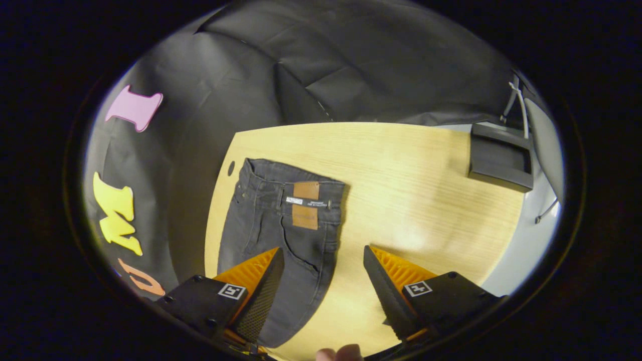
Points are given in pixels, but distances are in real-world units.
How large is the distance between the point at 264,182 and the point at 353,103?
72.6cm

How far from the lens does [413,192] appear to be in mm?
122

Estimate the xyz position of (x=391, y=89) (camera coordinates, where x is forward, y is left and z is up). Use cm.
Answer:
(59.0, -33.0, 51.0)

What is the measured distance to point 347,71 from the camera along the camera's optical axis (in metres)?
0.541

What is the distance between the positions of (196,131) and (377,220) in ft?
2.060

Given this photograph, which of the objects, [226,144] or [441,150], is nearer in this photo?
[441,150]

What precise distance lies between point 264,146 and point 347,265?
0.963ft

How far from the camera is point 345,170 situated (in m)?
0.171

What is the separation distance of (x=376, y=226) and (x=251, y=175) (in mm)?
245

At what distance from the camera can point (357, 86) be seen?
0.619 metres

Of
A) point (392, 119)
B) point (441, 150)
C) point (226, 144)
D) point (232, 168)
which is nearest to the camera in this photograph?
point (441, 150)

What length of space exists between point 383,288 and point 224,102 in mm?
702

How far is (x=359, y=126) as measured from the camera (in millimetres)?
173

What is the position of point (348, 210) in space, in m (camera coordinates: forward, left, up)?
(0.157, -0.026, -0.029)

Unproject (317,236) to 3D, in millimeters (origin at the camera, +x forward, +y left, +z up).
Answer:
(164, 5, -63)

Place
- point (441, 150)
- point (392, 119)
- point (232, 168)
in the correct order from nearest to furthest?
point (441, 150) < point (232, 168) < point (392, 119)

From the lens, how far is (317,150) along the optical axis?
205 mm

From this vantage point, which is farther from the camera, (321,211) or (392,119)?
(392,119)

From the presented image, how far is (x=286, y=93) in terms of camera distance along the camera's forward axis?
0.592 metres

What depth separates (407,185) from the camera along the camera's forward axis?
127 mm

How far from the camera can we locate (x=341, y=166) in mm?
175

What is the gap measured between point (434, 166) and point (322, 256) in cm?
14.6

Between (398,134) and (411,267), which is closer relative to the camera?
(411,267)
